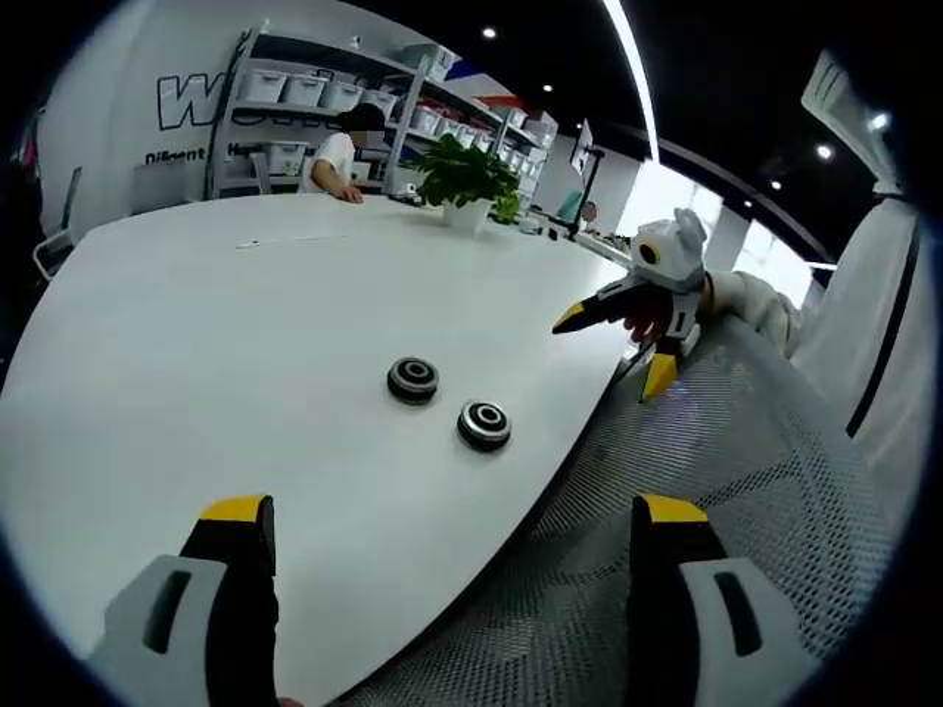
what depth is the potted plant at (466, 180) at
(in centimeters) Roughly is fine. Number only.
81
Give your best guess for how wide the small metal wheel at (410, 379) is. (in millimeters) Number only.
40
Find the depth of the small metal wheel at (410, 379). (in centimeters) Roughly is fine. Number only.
25
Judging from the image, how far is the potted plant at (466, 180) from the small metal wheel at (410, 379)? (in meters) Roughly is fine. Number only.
0.78
